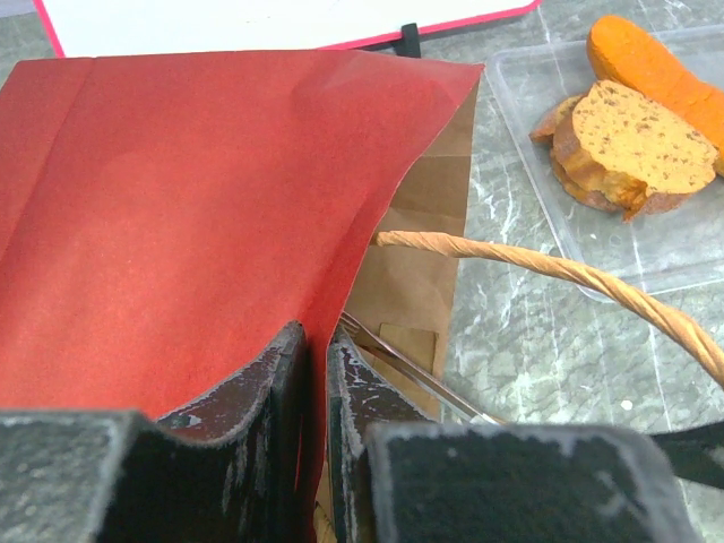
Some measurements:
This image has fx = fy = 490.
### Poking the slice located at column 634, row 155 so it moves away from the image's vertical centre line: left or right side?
left

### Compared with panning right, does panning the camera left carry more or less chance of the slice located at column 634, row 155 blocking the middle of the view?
less

